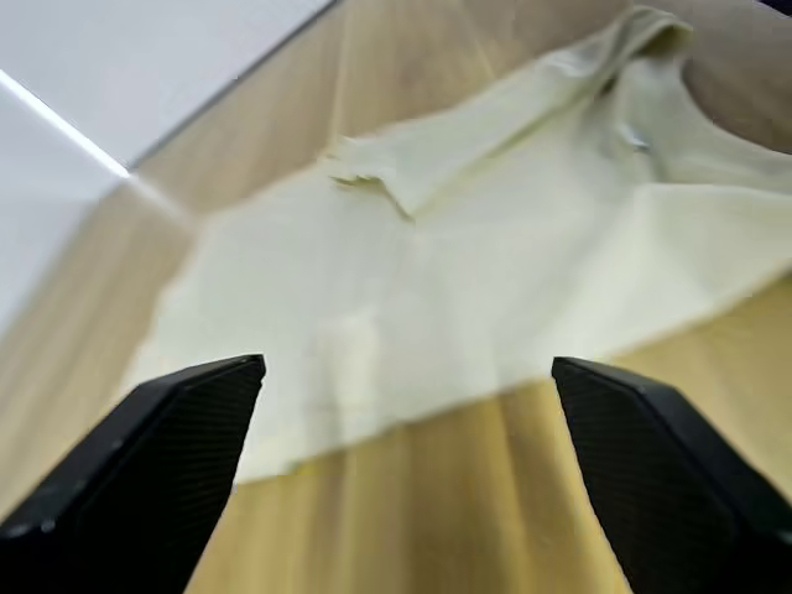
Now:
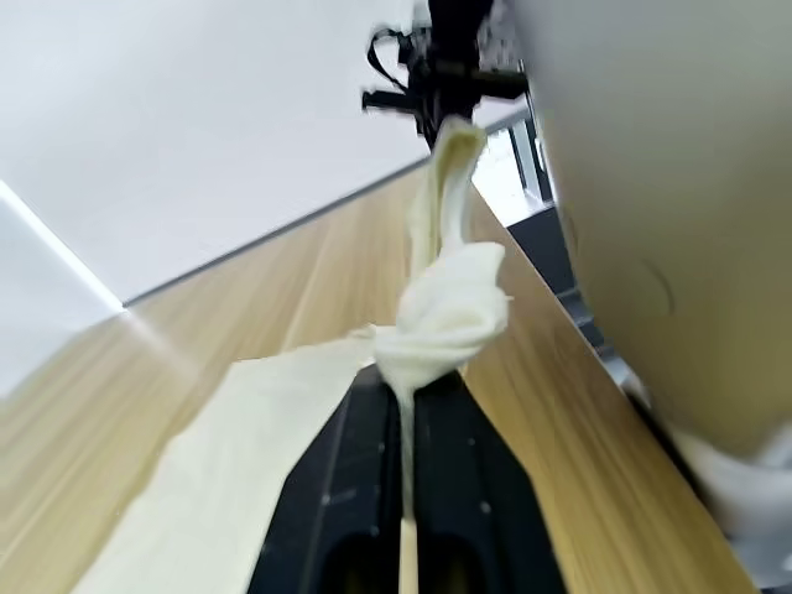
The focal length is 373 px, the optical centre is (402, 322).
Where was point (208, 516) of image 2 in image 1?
[309, 309]
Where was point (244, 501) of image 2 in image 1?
[345, 289]
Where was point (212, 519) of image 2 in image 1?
[314, 310]
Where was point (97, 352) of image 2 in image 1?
[122, 215]
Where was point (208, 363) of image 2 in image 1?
[248, 188]
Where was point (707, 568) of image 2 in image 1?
out of view
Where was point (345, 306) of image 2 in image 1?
[397, 86]
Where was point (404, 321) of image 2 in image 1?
moved
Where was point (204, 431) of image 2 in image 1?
[272, 244]
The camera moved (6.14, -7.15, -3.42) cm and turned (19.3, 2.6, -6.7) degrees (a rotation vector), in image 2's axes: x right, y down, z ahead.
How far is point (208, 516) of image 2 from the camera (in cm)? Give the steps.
In image 1: (309, 309)
Lens distortion: small
With the camera's turn undone = (309, 309) rotated by (-19.3, -2.6, 6.7) degrees = (281, 426)
Disparity in y = 426 − 516 = -90 px
Pixels from centre = 426 − 322 = 104 px
Depth = (focal length × move down − pixels from centre × move ahead) ÷ disparity = (373 × (-7.15) − 104 × (-3.42)) ÷ (-90) = (-2666.95 − (-355.68)) ÷ (-90) = -2311.27 ÷ (-90) = 25.7 cm
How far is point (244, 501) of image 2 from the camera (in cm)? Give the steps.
In image 1: (345, 289)
Lens distortion: small
With the camera's turn undone = (345, 289) rotated by (-19.3, -2.6, 6.7) degrees = (323, 409)
Disparity in y = 409 − 501 = -92 px
Pixels from centre = 409 − 322 = 87 px
Depth = (focal length × move down − pixels from centre × move ahead) ÷ disparity = (373 × (-7.15) − 87 × (-3.42)) ÷ (-92) = (-2666.95 − (-297.54)) ÷ (-92) = -2369.41 ÷ (-92) = 25.8 cm
